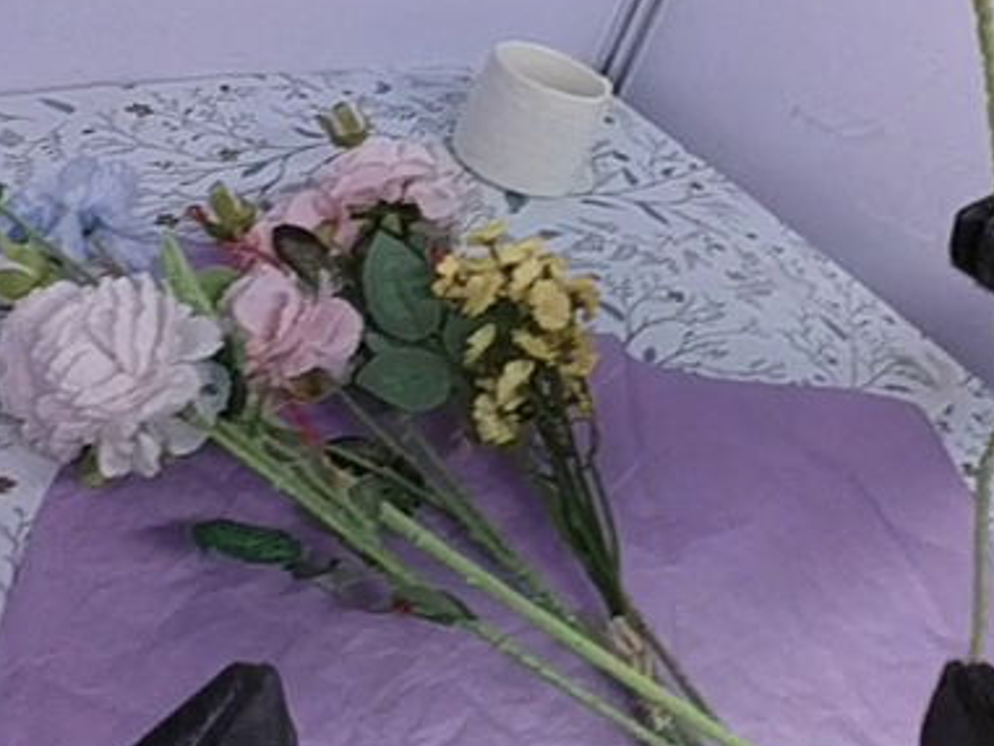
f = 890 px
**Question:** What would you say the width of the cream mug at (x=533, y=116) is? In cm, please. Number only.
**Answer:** 10.4

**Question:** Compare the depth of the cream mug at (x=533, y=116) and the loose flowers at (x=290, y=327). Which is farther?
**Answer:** cream mug

